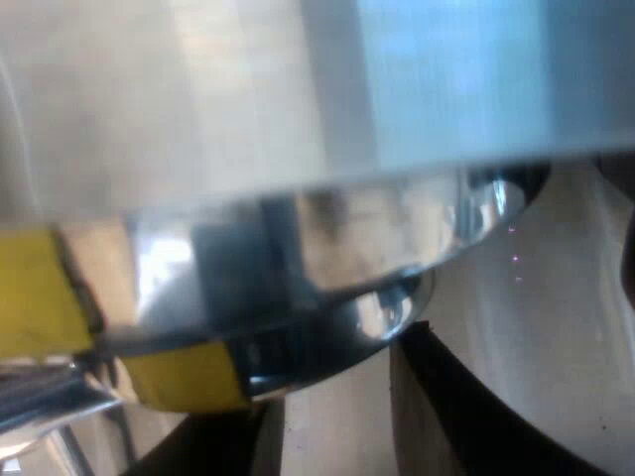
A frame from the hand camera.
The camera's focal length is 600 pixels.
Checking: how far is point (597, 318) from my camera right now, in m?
0.165 meters
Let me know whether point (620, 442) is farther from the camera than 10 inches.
no
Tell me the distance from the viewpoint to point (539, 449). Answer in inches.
2.7 inches
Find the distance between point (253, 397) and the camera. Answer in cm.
8.2 centimeters
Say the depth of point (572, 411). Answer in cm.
17.0 centimeters
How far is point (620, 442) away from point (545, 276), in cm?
5.1 centimeters
